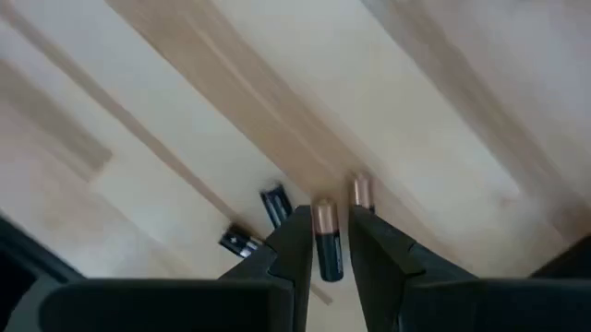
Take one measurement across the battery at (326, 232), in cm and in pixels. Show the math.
Actual size ~ 5.3 cm
Edges: (322, 197), (332, 282)
Size in pixels = sqrt((332 - 322)**2 + (282 - 197)**2) = 86 px
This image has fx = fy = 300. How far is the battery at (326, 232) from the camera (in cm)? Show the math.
Distance = focal length * actual size / size in pixels = 300 * 5.3 / 86 = 18.5 cm
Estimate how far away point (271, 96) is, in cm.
16.0
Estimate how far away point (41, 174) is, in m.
0.176
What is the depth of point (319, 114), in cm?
16.2
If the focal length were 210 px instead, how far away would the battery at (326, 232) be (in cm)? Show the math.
Distance = focal length * actual size / size in pixels = 210 * 5.3 / 86 = 12.9 cm
